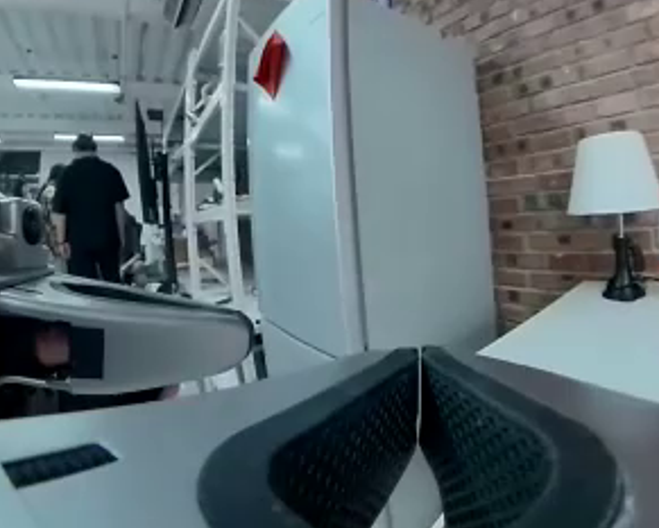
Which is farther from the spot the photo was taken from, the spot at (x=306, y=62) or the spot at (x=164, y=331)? The spot at (x=306, y=62)
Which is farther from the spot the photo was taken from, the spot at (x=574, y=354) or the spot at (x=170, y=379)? The spot at (x=574, y=354)
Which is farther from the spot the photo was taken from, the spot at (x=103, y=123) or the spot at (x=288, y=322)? The spot at (x=103, y=123)
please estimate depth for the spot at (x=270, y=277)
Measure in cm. ~98.9 cm
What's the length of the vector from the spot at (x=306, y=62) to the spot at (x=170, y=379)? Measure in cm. ~72.3 cm
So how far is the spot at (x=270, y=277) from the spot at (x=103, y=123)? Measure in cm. ~473.0 cm
